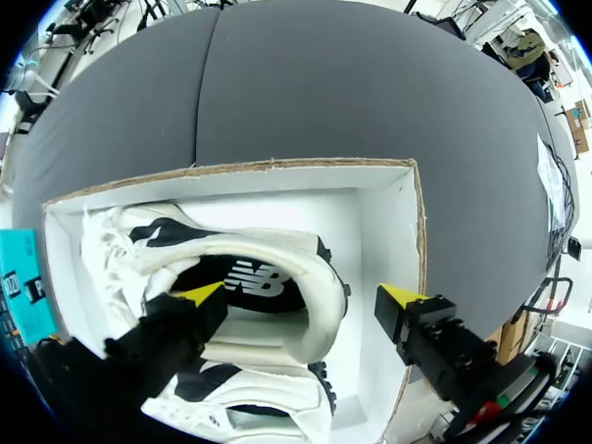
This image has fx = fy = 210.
sensor-to-bare box floor at 349,241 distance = 206 millimetres
the spot at 333,361 depth beyond the spot at 382,356 = 56 millimetres
measured depth of the spot at 352,259 = 205 millimetres
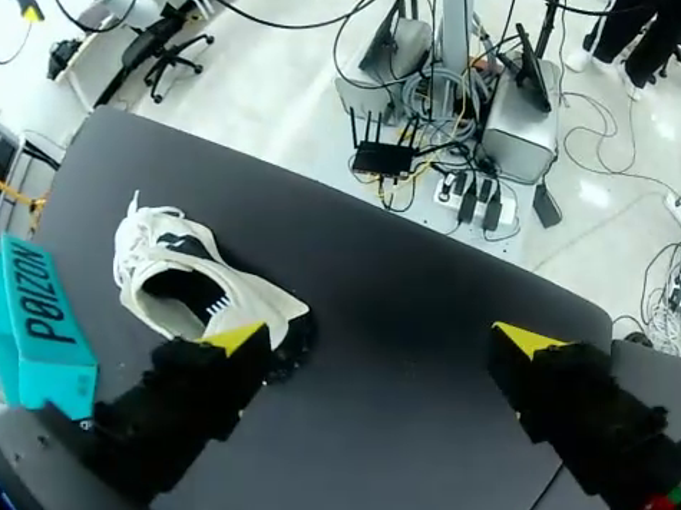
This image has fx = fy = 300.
sensor-to-spot at 392,99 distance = 910 millimetres
the spot at 498,53 depth beyond the spot at 476,272 = 494 millimetres
measured depth of the spot at 496,464 = 206 millimetres
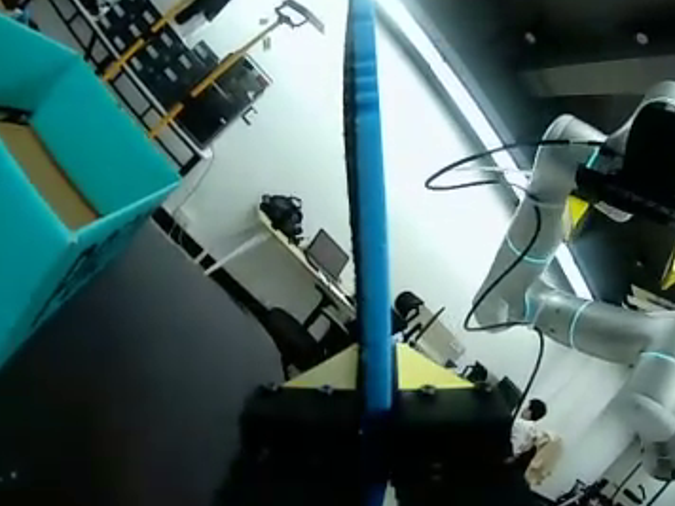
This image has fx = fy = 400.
sensor-to-spot at 397,40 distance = 2904 millimetres
the spot at 201,88 depth beyond the spot at 613,313 = 1598 millimetres
measured depth of the spot at 237,12 = 2623 millimetres
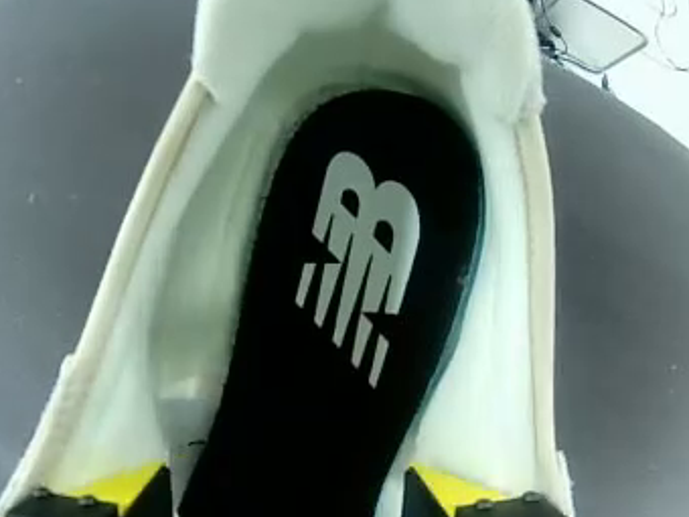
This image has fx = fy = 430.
sensor-to-spot at 594,167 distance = 167 millimetres
measured depth of the spot at 604,177 = 167 millimetres
